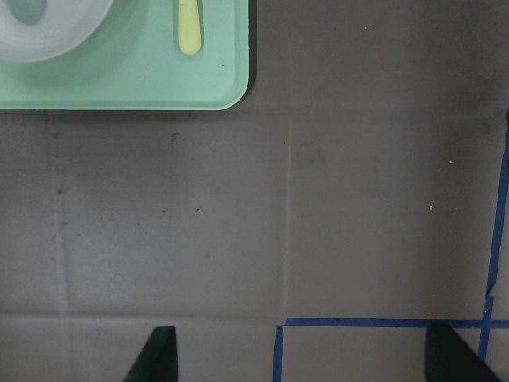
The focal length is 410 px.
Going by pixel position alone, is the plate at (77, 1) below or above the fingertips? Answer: Above.
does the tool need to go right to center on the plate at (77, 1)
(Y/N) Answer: N.
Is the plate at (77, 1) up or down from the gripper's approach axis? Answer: Up.
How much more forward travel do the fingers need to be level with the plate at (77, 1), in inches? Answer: 10.5 in.
